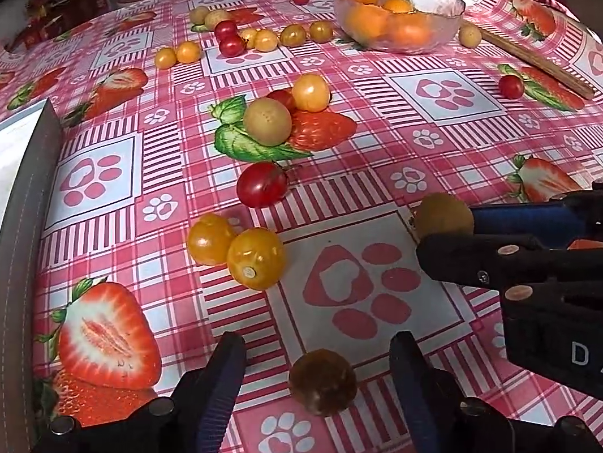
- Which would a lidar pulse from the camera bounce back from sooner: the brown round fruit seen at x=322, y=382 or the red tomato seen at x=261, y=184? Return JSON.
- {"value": "the brown round fruit"}
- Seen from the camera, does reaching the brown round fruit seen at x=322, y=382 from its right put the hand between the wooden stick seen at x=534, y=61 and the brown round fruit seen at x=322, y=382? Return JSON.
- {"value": "yes"}
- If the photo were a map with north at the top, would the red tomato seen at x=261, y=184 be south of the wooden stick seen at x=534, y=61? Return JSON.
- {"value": "yes"}
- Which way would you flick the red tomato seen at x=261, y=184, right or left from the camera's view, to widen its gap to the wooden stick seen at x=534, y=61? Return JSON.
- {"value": "left"}
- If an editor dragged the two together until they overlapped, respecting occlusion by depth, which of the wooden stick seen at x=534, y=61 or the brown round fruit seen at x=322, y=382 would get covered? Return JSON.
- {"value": "the wooden stick"}
